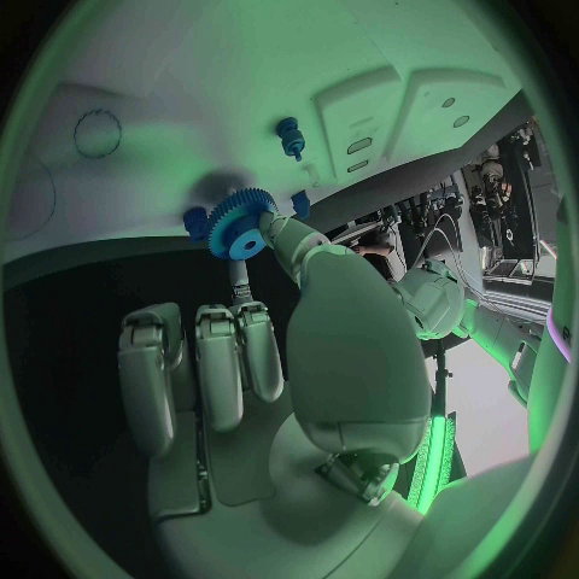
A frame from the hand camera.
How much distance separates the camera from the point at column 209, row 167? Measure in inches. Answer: about 3.5in
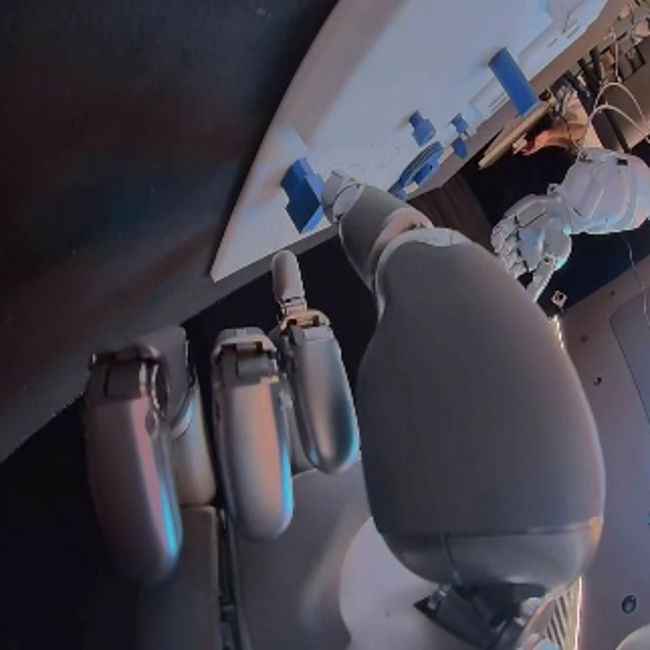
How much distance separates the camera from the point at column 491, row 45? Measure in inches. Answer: about 4.0in
